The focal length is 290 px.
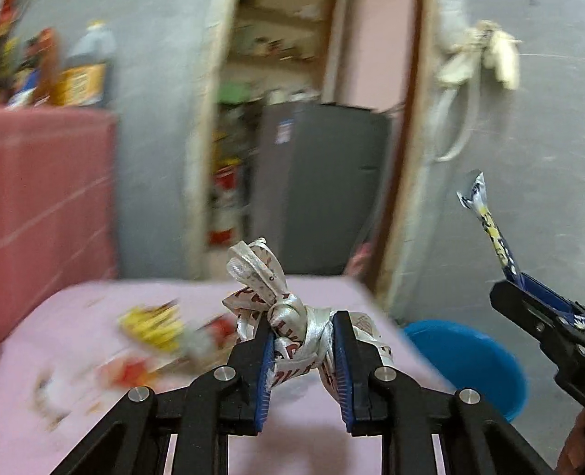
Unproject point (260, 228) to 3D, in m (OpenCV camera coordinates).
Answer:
(-0.168, -0.047, 1.501)

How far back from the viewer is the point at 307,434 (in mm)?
174

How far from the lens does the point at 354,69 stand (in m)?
1.580

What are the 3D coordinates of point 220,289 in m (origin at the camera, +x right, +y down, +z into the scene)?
(-0.096, 0.069, 0.364)

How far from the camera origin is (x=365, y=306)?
35.9cm

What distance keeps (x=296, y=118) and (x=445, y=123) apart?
0.577 meters

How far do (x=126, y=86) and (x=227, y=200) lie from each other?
111.0 cm

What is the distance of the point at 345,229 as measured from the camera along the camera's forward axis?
4.459 ft

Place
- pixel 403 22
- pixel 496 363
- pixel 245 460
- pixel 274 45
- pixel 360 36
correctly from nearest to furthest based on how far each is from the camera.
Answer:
pixel 245 460 → pixel 496 363 → pixel 403 22 → pixel 360 36 → pixel 274 45

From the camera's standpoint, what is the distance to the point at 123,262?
71.0 cm

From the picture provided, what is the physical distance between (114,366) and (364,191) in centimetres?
127.2

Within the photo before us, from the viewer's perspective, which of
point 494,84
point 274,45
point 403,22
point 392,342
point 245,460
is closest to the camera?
point 245,460

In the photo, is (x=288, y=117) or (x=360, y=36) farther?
(x=360, y=36)

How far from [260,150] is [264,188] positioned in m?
0.225

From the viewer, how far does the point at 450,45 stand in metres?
0.670

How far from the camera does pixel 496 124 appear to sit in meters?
0.680

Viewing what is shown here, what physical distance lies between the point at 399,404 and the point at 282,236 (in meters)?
1.196

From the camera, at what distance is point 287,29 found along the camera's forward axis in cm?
170.8

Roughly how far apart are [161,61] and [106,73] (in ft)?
0.473

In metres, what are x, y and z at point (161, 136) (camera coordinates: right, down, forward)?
(-0.332, -0.259, 0.636)

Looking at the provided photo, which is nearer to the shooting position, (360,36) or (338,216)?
(338,216)

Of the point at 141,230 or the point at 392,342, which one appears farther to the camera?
the point at 141,230

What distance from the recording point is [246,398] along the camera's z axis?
0.069 m
